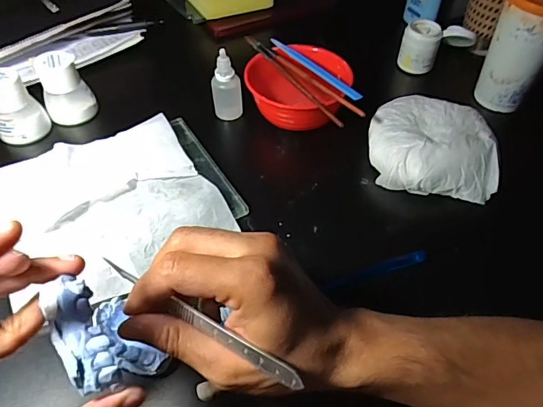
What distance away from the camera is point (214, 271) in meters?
0.22

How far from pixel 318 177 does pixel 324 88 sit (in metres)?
0.09

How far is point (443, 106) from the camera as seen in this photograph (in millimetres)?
453

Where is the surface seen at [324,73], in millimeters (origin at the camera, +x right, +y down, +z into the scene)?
(55, -133, 456)

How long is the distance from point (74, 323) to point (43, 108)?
1.135 feet

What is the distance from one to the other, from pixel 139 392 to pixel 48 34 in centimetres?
45.4

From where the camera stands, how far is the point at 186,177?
16.40 inches

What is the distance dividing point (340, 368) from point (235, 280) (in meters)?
0.08

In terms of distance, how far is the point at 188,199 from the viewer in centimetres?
39.5

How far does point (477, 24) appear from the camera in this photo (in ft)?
1.85

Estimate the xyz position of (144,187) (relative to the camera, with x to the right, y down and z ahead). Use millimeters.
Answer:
(-113, -14, 402)

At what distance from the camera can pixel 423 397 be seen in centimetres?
25.4

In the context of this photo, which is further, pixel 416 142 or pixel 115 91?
pixel 115 91

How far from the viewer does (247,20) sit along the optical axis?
617 millimetres

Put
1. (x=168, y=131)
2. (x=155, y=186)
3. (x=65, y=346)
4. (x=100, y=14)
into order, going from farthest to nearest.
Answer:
(x=100, y=14), (x=168, y=131), (x=155, y=186), (x=65, y=346)

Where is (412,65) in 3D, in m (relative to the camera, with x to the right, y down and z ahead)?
(0.175, -0.170, 0.543)

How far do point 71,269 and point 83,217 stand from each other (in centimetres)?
17.2

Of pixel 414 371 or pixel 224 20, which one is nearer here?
pixel 414 371

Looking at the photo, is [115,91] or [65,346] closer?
[65,346]

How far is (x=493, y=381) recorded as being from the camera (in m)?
0.24

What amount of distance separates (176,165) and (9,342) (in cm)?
23.4

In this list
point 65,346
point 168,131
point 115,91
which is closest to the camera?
point 65,346

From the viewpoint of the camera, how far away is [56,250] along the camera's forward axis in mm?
361
